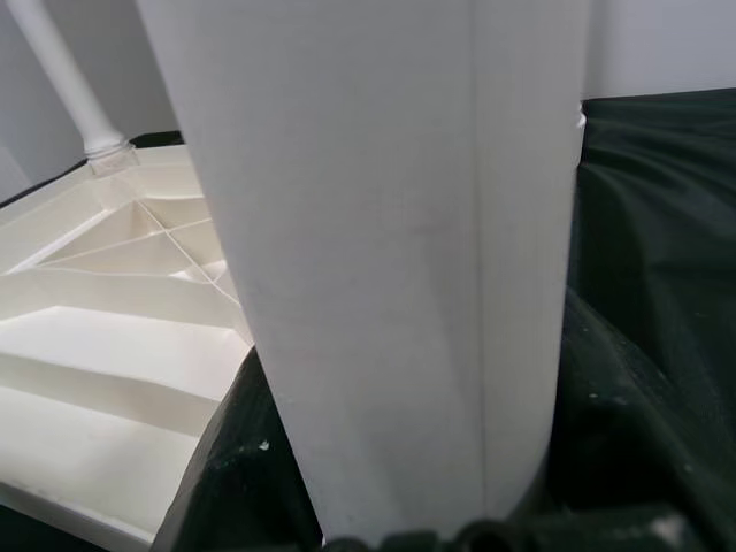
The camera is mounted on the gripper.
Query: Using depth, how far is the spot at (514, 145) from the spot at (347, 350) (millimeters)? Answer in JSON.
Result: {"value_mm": 30}
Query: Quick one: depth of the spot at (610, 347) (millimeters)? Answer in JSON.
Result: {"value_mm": 61}
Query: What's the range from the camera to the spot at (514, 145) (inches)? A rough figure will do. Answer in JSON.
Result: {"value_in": 2}
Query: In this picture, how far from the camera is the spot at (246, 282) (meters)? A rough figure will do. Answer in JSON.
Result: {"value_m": 0.05}
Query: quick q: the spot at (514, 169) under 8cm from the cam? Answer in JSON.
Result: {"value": true}
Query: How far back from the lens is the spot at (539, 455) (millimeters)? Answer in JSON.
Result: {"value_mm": 60}
